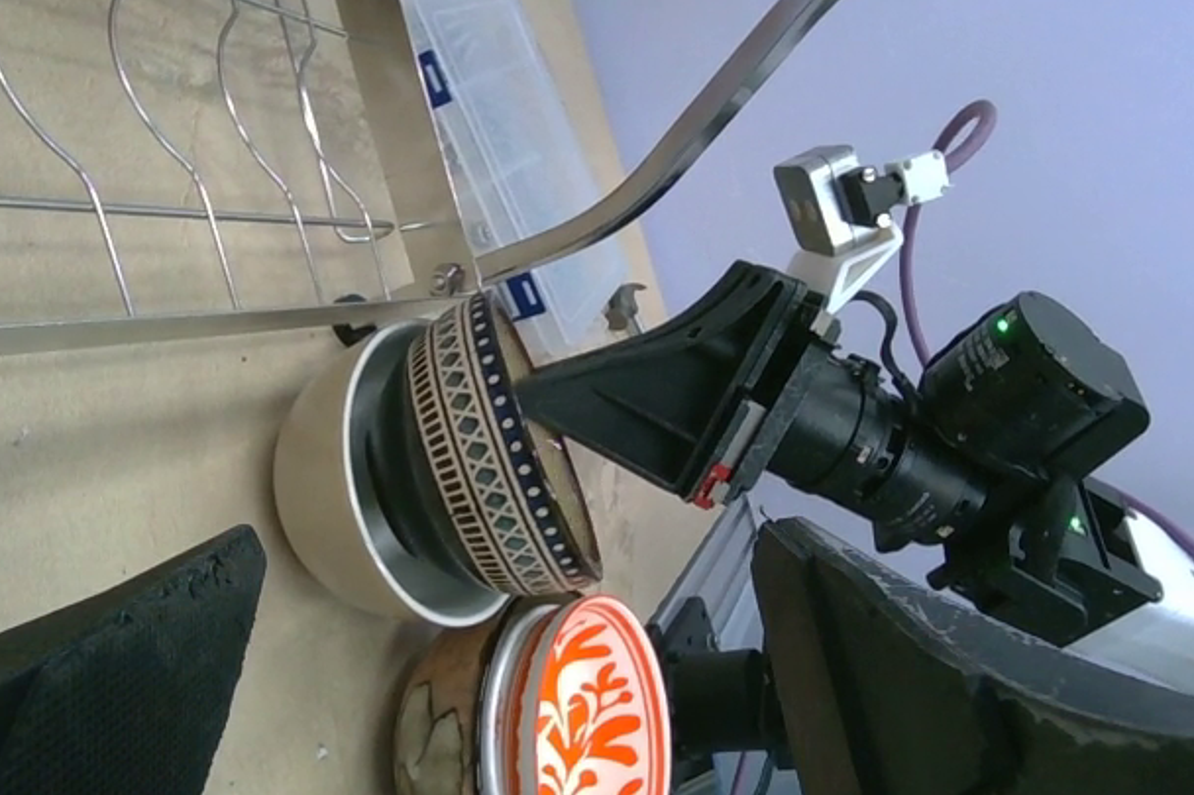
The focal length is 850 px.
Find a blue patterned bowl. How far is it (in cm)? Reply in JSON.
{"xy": [499, 460], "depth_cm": 26.4}
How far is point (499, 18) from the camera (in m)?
0.49
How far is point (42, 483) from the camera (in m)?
0.24
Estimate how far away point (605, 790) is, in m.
0.36
